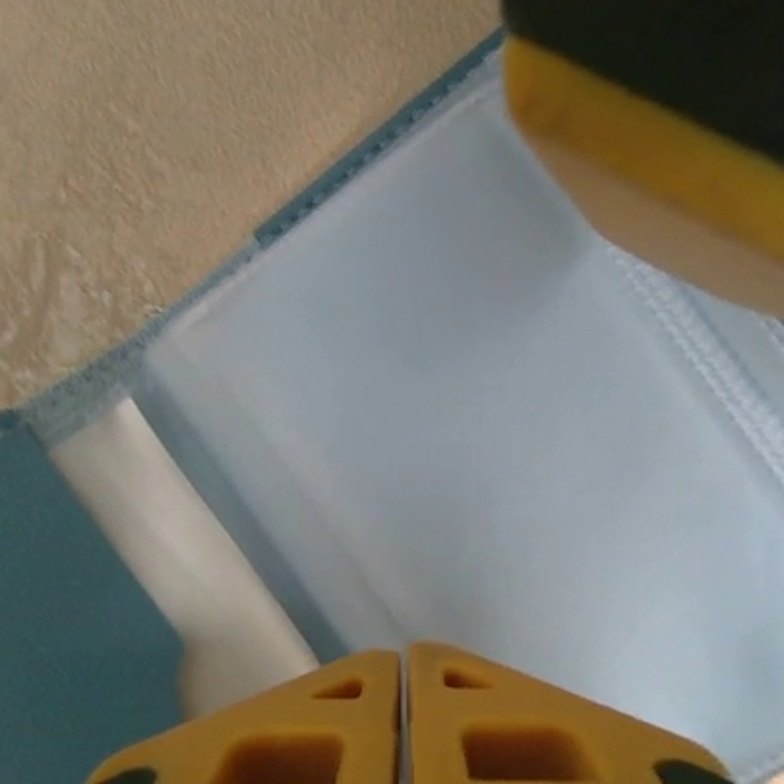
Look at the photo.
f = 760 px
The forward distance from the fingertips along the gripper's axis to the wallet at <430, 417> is 28 millimetres.
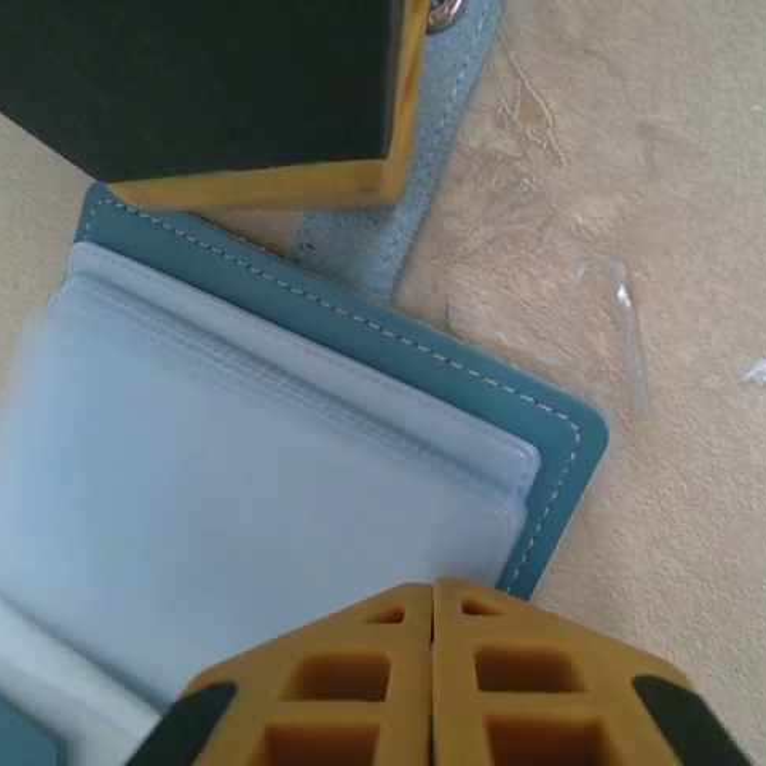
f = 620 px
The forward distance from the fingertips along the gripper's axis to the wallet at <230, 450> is 19 millimetres.
